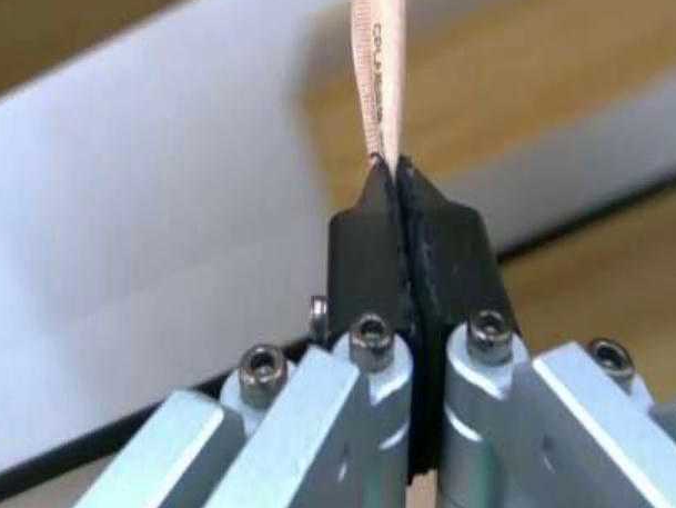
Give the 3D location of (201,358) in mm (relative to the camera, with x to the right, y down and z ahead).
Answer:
(-263, 148, 1054)

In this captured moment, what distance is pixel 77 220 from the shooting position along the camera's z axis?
95.5cm

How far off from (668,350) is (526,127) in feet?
1.157

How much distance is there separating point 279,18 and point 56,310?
0.589 meters

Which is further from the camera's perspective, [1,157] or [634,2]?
[1,157]

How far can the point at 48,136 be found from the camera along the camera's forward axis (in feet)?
2.969

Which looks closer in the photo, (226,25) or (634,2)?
(634,2)

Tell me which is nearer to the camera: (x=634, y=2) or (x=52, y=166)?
(x=634, y=2)

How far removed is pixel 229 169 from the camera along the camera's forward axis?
92.6cm

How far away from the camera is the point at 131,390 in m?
1.074

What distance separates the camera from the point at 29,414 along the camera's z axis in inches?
42.91

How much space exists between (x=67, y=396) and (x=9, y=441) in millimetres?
155

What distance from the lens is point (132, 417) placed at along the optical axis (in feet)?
3.572

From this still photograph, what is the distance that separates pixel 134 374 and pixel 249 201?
359 millimetres

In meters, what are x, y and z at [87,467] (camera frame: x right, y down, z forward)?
(-0.504, 0.319, 1.109)

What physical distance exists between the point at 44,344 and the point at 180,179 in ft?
1.242

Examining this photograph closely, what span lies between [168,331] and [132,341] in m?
0.071

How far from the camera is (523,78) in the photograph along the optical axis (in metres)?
0.407

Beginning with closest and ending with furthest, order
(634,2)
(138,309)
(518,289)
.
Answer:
(634,2) → (518,289) → (138,309)

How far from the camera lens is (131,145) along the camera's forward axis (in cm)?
90.9

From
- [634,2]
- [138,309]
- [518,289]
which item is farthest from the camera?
[138,309]

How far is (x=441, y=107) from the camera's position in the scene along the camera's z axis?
16.27 inches

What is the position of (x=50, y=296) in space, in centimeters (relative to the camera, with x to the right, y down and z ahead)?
(-53.2, 5.7, 100.4)
